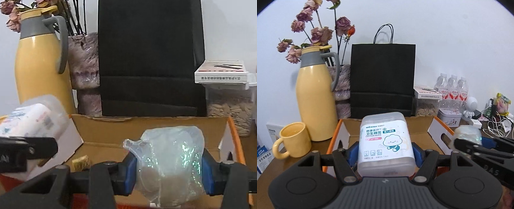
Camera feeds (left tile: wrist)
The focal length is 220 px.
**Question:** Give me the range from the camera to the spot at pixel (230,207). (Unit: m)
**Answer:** Maybe 0.058 metres.

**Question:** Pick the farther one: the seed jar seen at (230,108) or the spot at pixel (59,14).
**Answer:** The spot at pixel (59,14), I'd say.

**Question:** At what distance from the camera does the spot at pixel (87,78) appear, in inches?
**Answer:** I'd estimate 23.0 inches.

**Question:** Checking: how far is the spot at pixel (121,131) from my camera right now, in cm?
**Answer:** Maybe 44.2 centimetres.

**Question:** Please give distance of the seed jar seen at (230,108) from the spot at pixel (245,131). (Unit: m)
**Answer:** Best guess: 0.062 metres.

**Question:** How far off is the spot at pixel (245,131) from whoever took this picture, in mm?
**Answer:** 418 millimetres.

